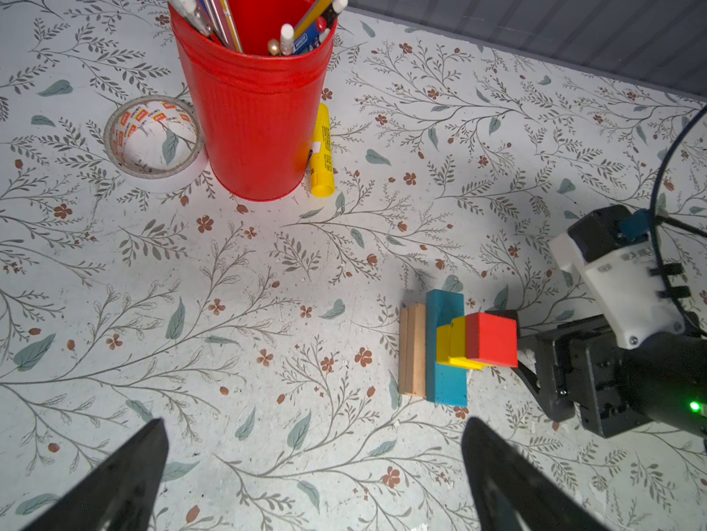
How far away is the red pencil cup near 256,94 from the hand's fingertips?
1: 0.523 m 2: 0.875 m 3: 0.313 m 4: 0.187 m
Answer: 4: 0.187 m
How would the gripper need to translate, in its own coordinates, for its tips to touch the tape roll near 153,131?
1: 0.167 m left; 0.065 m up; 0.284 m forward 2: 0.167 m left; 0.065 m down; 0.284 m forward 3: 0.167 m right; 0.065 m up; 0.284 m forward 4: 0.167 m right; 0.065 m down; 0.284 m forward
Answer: 1: 0.167 m left; 0.065 m up; 0.284 m forward
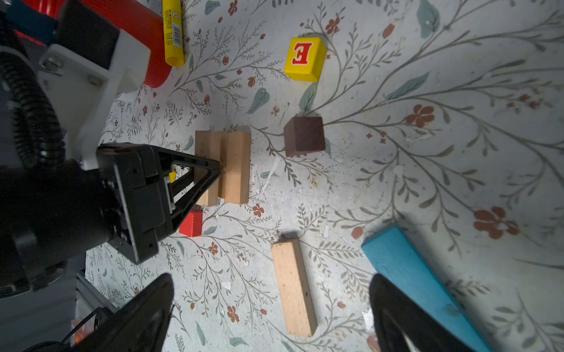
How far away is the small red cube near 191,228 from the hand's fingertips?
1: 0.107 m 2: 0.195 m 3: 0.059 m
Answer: 2: 0.195 m
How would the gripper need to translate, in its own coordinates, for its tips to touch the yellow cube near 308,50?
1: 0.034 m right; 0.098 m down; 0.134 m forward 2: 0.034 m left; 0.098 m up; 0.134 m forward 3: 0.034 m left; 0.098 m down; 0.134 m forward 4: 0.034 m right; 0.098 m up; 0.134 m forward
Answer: 4: 0.034 m right; 0.098 m up; 0.134 m forward
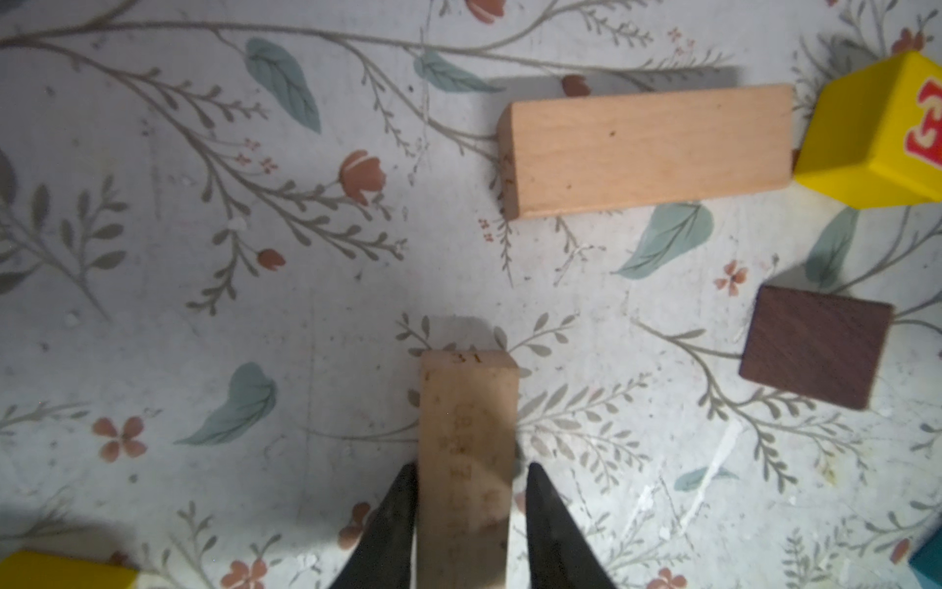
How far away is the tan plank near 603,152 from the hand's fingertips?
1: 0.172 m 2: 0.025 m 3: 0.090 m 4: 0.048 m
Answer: 3: 0.090 m
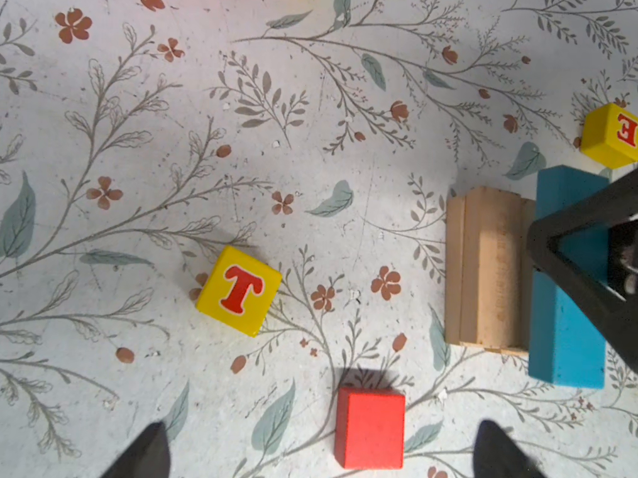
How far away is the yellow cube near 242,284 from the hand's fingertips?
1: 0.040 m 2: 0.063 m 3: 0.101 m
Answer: 3: 0.101 m
